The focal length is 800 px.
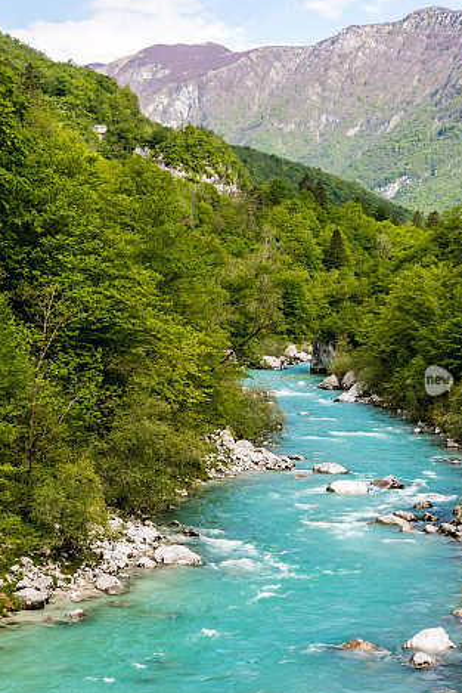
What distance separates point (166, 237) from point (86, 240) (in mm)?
7848

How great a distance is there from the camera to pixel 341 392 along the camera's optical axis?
243 feet

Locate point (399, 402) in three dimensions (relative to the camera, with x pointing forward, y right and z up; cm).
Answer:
(6284, 1338, -447)

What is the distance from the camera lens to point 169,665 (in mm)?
20272

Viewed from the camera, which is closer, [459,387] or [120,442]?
[120,442]

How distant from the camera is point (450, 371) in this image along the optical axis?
57.5m

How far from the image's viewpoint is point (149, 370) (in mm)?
36794

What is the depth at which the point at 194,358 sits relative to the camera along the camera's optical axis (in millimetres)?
39460

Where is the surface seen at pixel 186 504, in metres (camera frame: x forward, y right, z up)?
(35.78, -1.98, -7.12)

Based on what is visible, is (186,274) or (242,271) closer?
(186,274)

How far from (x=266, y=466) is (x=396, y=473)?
6985 mm

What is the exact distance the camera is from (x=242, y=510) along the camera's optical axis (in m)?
34.6

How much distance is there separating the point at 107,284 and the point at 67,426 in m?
7.35

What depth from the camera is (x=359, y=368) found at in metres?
73.2

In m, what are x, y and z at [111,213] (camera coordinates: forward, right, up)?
(41.45, -6.09, 6.77)

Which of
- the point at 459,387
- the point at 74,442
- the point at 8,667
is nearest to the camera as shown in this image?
the point at 8,667

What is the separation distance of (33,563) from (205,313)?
20.9 m

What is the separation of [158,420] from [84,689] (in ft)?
56.4

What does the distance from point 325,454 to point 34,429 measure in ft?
71.5

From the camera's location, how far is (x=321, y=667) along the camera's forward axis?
2013 centimetres

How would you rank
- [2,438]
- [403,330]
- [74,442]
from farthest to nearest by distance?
[403,330] → [74,442] → [2,438]

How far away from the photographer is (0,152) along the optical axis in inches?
1309

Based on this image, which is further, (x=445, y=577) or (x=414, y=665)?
(x=445, y=577)
